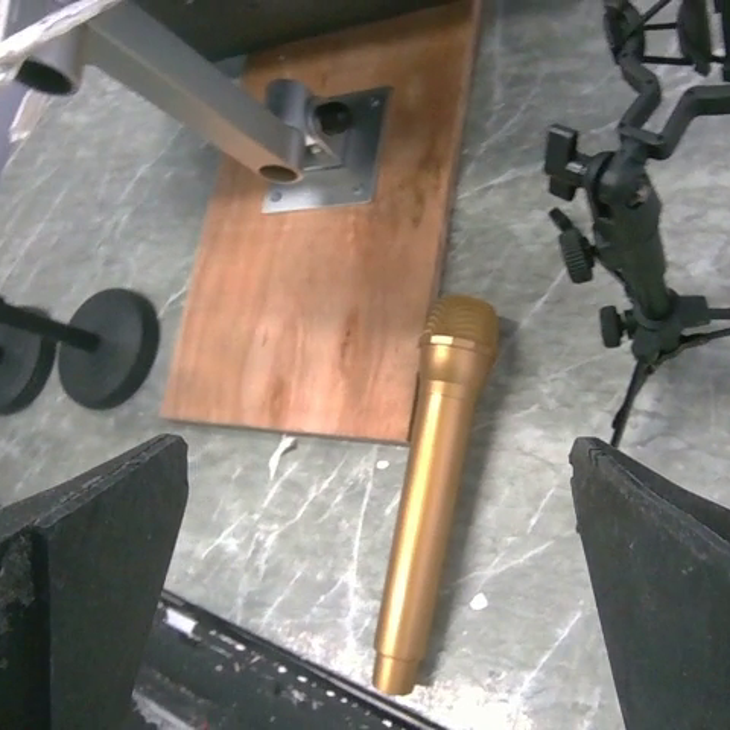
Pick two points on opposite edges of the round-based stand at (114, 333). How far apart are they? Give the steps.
Real size ≈ 10.7 cm
Opposite edges: (86, 407), (131, 291)
Size in the image = √((131 - 86)² + (407 - 291)²) = 124 px
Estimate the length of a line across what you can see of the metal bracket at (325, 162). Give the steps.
Real size ≈ 8.0 cm
Opposite edges: (324, 208), (328, 97)
Size in the image = √((328 - 324)² + (208 - 97)²) = 111 px
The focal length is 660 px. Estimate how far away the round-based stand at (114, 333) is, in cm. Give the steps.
Distance = focal length × real size / size in the image = 660 × 10.7 / 124 = 57.0 cm
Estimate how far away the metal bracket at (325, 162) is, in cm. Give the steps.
Distance = focal length × real size / size in the image = 660 × 8.0 / 111 = 47.6 cm
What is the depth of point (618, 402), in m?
0.383
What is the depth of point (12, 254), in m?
0.700
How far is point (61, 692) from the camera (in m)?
0.094
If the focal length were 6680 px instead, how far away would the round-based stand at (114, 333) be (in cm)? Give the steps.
Distance = focal length × real size / size in the image = 6680 × 10.7 / 124 = 576.4 cm
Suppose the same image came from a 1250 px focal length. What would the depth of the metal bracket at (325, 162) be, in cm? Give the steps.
Distance = focal length × real size / size in the image = 1250 × 8.0 / 111 = 90.1 cm
